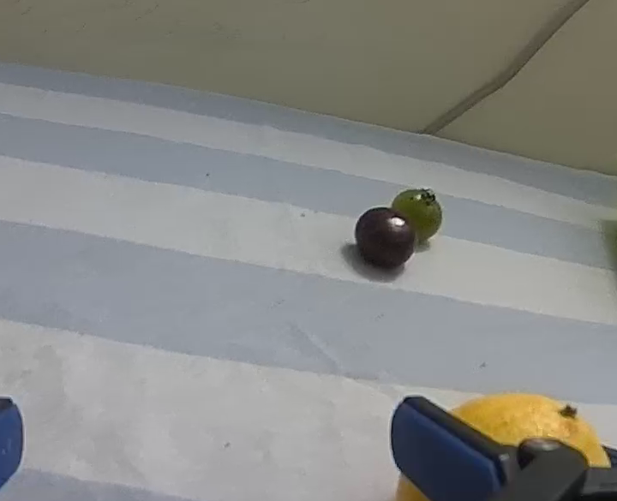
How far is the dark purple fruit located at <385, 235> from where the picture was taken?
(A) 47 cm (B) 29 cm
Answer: B
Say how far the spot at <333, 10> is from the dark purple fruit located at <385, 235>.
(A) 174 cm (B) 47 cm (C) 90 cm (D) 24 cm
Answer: D
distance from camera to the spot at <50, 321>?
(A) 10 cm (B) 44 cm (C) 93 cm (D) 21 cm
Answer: D
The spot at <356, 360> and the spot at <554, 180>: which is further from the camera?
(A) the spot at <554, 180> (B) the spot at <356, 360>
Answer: A
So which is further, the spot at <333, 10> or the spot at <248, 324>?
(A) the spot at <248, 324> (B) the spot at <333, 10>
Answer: B
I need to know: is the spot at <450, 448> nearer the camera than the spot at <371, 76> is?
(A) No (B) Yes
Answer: B
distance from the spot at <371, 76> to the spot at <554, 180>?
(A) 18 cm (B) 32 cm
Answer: A
